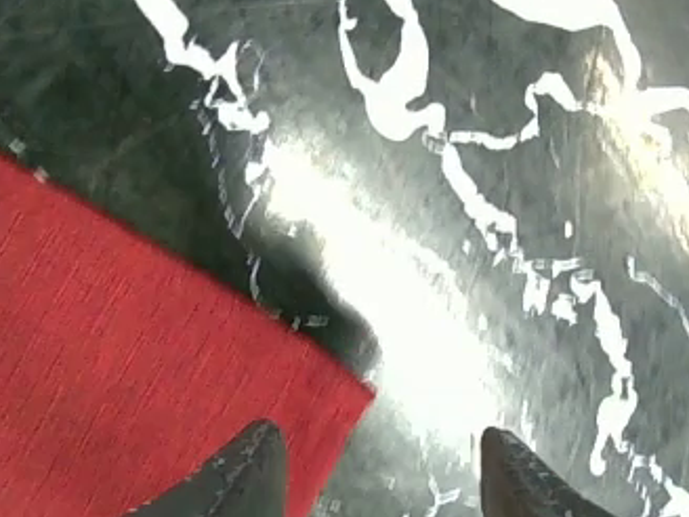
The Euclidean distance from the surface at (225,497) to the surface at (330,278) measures 96 mm.
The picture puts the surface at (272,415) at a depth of 193 mm.
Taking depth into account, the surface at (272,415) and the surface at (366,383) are 24 mm apart.
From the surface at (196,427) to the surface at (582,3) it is 136 mm.
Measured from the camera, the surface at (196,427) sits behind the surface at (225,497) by 87 mm.
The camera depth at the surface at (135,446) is 189 mm.
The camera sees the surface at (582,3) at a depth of 199 mm.
